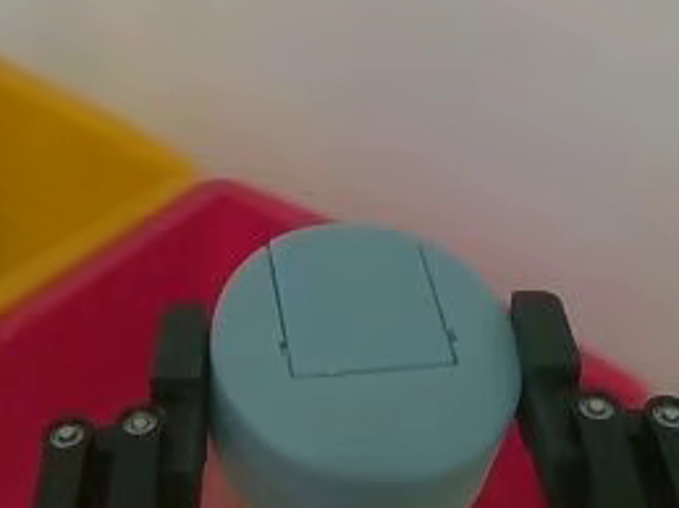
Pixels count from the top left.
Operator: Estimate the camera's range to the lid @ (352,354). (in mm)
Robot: 164 mm
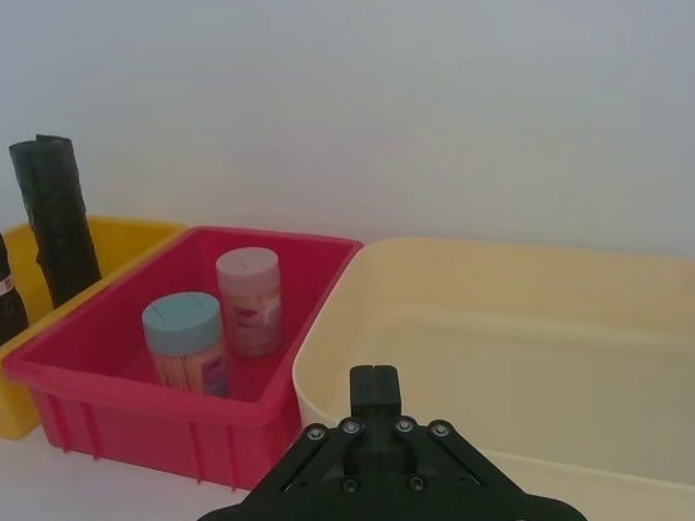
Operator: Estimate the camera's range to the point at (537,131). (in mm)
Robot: 445 mm
